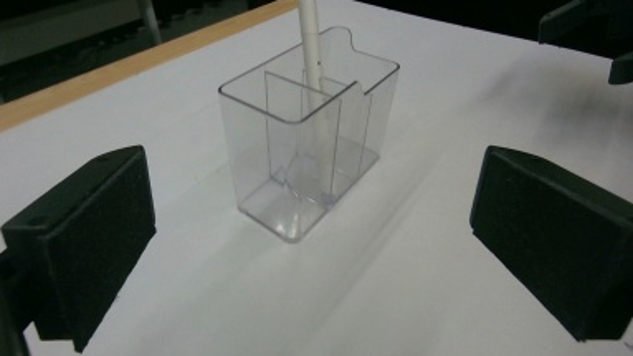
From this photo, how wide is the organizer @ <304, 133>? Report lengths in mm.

The organizer @ <304, 133> is roughly 145 mm across.

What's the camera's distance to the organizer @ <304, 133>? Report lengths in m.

The organizer @ <304, 133> is at a depth of 0.20 m.

